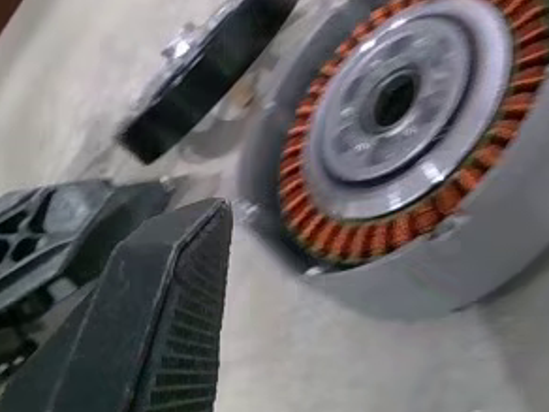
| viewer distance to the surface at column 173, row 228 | 0.087 meters |
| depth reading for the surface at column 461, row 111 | 0.150 meters |
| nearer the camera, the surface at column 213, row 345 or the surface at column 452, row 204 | The surface at column 213, row 345 |
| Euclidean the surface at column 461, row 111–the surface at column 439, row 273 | 0.034 meters |
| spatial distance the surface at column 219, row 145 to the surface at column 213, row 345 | 0.194 meters |
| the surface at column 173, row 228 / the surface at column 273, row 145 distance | 0.118 meters |
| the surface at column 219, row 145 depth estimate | 0.282 meters |
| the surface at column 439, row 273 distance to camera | 0.145 meters |
